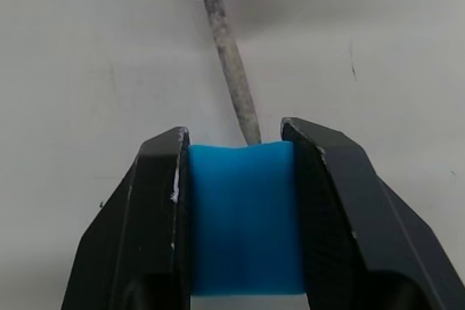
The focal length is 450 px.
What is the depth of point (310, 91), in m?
0.122
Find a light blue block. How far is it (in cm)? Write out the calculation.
Pixel: (244, 217)
Endpoints: (244, 147), (248, 294)
Apparent size = √((248 - 244)² + (294 - 147)²) = 147 px
True size ≈ 2.7 cm
Distance = focal length × true size / apparent size = 450 × 2.7 / 147 = 8.3 cm
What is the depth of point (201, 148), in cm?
8.9
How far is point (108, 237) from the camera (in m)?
0.066
